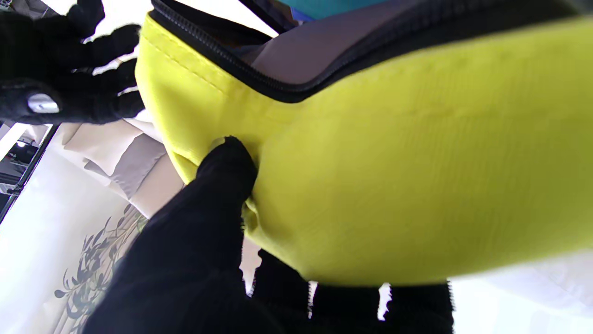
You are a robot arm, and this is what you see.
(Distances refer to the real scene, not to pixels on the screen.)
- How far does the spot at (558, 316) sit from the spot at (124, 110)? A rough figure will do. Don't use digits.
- sixty-five centimetres
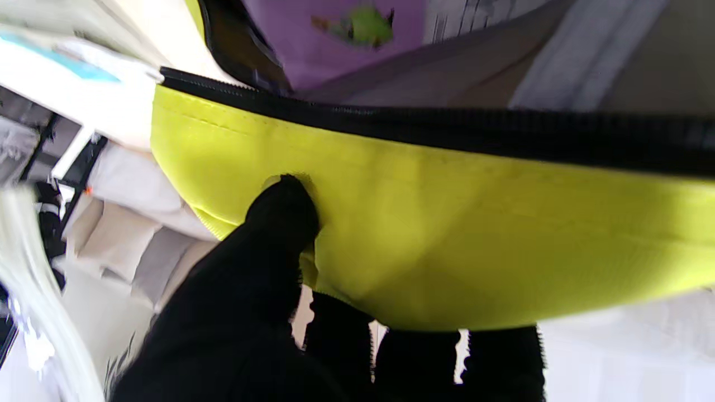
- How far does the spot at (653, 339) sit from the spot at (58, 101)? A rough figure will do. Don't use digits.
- one hundred sixteen centimetres
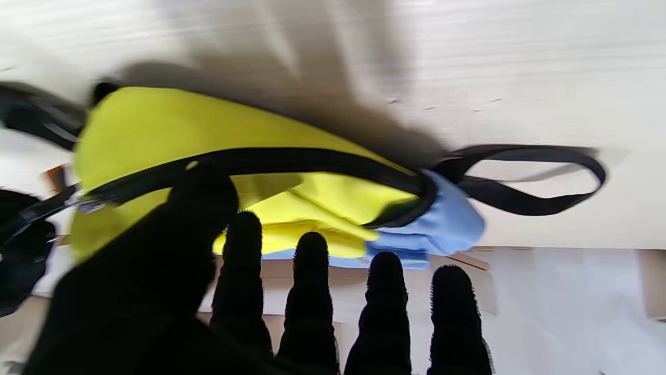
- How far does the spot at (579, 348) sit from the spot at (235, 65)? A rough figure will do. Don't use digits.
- seventy-nine centimetres
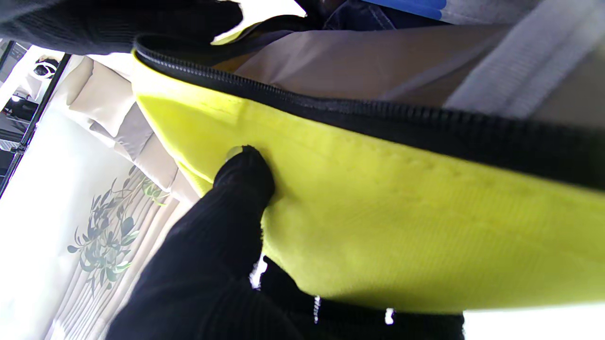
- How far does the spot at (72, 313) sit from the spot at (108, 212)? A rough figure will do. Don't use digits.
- twenty-eight centimetres
